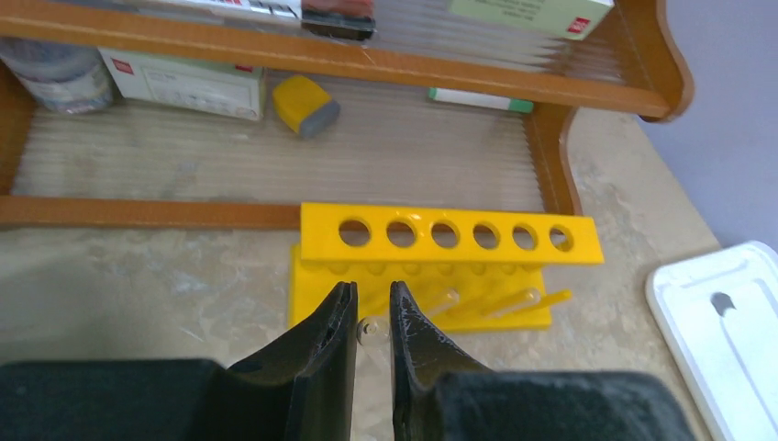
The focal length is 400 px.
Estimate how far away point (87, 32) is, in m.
0.185
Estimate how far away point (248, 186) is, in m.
0.341
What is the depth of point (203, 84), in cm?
30.8
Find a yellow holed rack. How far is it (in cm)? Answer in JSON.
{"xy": [473, 279], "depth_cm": 35.4}
